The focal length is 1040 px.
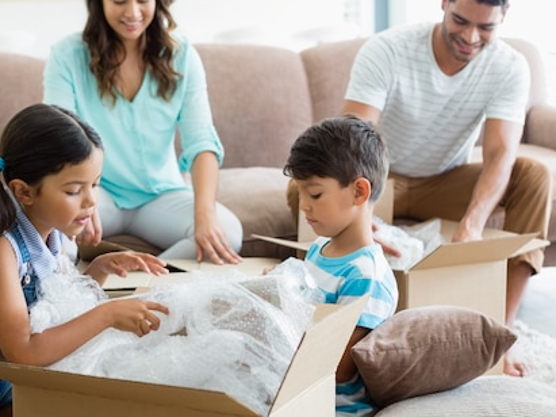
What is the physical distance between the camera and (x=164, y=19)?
2788 mm

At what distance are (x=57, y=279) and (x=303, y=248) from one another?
0.78 metres

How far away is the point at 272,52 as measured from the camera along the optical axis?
12.1ft

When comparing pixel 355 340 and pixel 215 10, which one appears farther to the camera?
pixel 215 10

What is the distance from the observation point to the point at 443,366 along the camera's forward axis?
1.77m

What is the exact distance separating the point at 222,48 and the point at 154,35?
0.84 metres

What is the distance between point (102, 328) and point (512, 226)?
5.70 ft

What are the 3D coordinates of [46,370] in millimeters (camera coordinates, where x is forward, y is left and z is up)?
(1375, 307, -215)

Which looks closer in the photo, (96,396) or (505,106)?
(96,396)

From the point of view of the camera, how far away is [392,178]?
307 cm

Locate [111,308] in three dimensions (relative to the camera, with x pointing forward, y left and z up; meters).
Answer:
(1.53, 0.24, -0.15)

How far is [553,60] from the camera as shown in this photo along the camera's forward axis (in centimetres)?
562

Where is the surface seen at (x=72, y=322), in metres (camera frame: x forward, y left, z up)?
(1.52, 0.30, -0.17)

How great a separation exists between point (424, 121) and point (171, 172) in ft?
2.38

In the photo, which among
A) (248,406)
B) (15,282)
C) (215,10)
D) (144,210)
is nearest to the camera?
(248,406)

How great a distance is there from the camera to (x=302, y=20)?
656cm

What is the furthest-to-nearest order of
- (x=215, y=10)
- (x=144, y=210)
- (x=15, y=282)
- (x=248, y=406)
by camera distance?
1. (x=215, y=10)
2. (x=144, y=210)
3. (x=15, y=282)
4. (x=248, y=406)

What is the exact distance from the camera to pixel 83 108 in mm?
2775

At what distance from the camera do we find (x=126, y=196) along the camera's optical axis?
2.80m

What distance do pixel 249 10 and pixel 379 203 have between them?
370 centimetres

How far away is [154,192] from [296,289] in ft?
4.07

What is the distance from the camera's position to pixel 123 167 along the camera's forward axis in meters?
2.79

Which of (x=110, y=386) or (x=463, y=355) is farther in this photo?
(x=463, y=355)
